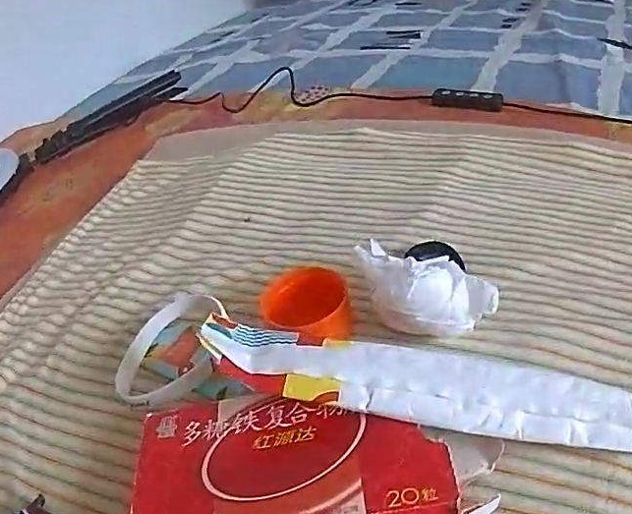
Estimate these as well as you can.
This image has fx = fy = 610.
(1) depth from camera for the surface at (x=308, y=402)
Solution: about 24.1 centimeters
(2) Estimate how far the surface at (x=182, y=256) lies from the surface at (x=270, y=145) in the physical scene.
Solution: about 14.2 centimeters
(3) Guess how far the surface at (x=460, y=59) is from the lens.
Solution: about 78.2 centimeters
(4) how far away is the surface at (x=609, y=299) from the camera in this shot
Solution: about 30.0 centimeters
(5) depth of the surface at (x=411, y=462)
Solution: about 22.2 centimeters
(6) Distance of the surface at (x=411, y=462) relative to the surface at (x=33, y=70)?
Solution: about 102.1 centimeters
(7) Distance from camera: which is greater, the surface at (x=33, y=70) or the surface at (x=182, y=256)?
Solution: the surface at (x=33, y=70)
(8) How far off is the surface at (x=270, y=145) from whoever took this picture?
Solution: about 50.6 centimeters
